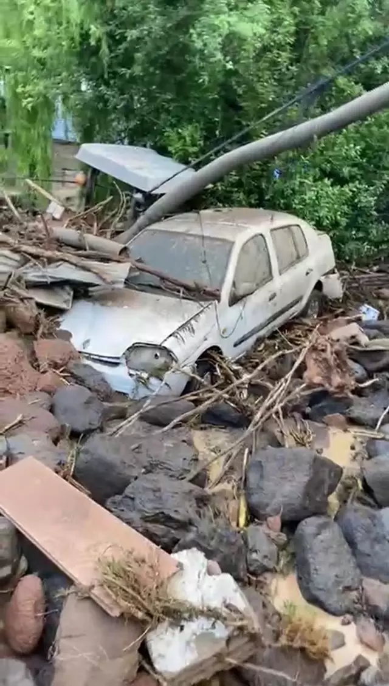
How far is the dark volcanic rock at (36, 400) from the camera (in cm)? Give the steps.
Opposite edges: (24, 395), (51, 404)
True size ~ 22.4 cm
Size in pixels = sqrt((51 - 24)**2 + (404 - 395)**2) = 28 px
Focal length ~ 670 px
Distance from the camera = focal length * true size / size in pixels = 670 * 22.4 / 28 = 536.0 cm
